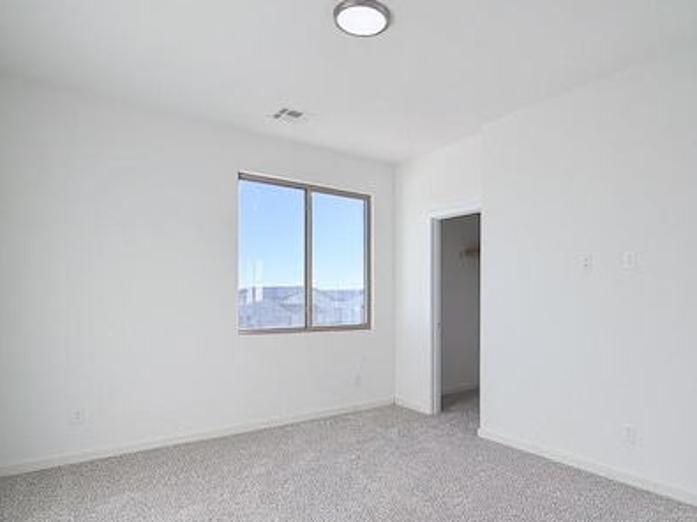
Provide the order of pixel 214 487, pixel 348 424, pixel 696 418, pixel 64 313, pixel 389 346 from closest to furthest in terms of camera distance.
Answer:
pixel 696 418
pixel 214 487
pixel 64 313
pixel 348 424
pixel 389 346

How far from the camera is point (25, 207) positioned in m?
3.76

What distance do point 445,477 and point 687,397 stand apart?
1588 millimetres

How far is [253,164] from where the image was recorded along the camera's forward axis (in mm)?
4730

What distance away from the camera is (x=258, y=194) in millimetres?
4827

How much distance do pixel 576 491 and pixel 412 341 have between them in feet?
8.43

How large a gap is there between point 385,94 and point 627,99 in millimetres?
1657

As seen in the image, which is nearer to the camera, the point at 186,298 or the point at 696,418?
the point at 696,418

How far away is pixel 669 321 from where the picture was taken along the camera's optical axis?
281 cm

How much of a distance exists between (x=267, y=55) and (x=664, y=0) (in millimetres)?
2228

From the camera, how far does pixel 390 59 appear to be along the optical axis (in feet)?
10.4

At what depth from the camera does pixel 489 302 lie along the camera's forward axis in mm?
4085

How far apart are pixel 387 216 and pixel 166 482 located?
339cm

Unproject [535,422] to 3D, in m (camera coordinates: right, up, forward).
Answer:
(1.46, -1.25, 3.61)

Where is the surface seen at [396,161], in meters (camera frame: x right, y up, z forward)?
(0.56, 1.09, 5.53)

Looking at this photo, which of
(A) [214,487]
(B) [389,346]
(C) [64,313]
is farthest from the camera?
(B) [389,346]

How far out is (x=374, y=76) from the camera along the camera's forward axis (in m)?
3.44

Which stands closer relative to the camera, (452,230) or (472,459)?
(472,459)

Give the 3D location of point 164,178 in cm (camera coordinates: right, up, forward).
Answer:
(-146, 65, 429)

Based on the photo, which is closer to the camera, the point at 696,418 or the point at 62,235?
the point at 696,418

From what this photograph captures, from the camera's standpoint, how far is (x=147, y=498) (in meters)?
3.07

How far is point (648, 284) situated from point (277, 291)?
10.5 ft

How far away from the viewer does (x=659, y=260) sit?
2886 mm
